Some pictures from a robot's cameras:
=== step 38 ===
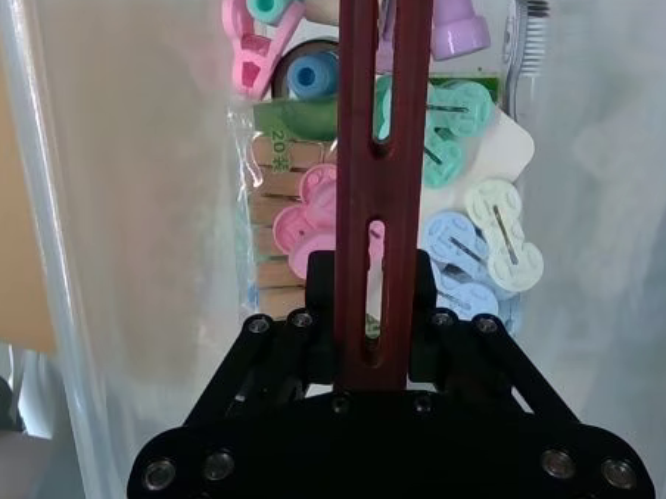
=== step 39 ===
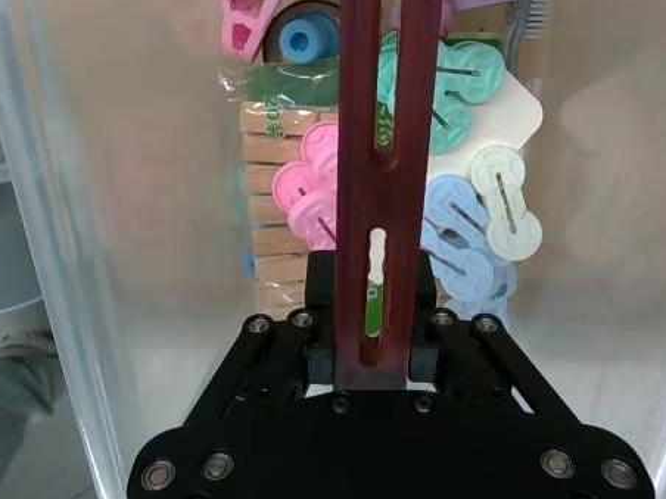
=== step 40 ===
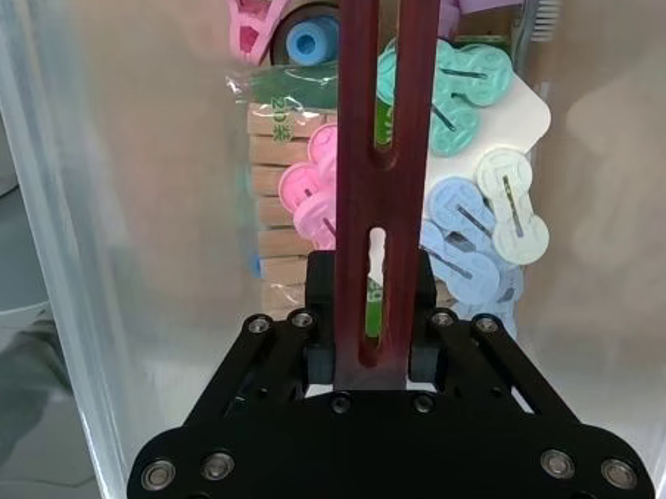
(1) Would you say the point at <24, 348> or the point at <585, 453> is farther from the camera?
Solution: The point at <24, 348>.
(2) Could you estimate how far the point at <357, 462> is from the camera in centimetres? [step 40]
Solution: Somewhere near 11.4 cm.
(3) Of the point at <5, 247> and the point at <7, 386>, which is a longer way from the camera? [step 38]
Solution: It's the point at <7, 386>.
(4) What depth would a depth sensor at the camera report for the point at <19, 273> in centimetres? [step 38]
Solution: The camera is 52.0 cm from the point at <19, 273>.
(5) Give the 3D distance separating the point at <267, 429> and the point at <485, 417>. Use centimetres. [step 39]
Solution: About 4.5 cm apart.
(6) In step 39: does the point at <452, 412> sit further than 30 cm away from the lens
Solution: no
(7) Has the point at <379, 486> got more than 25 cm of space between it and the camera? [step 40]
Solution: no
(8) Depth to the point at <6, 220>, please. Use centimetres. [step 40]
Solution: Approximately 40.0 cm.
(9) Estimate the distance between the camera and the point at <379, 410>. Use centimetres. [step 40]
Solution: Around 12.5 cm.
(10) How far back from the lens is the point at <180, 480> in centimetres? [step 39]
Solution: The point at <180, 480> sits about 11.1 cm away.
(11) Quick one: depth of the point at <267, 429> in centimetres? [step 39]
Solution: Maybe 12.2 cm.
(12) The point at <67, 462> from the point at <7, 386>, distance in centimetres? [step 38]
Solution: About 19.1 cm, straight-line.
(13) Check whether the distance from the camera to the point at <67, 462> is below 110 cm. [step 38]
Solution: yes
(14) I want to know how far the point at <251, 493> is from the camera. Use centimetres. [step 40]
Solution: Depth: 10.8 cm.
